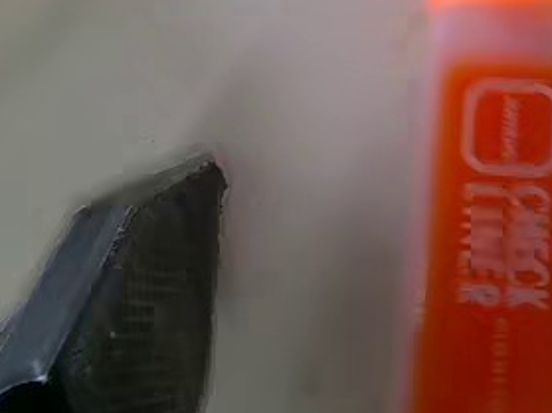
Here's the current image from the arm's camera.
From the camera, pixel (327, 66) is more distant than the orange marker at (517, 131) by 2.4 cm.
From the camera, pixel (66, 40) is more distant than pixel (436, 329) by 3.3 cm.
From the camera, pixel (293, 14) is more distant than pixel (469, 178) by 2.6 cm.
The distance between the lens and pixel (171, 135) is 11.6 cm.
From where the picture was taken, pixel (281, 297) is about 10.7 cm away.
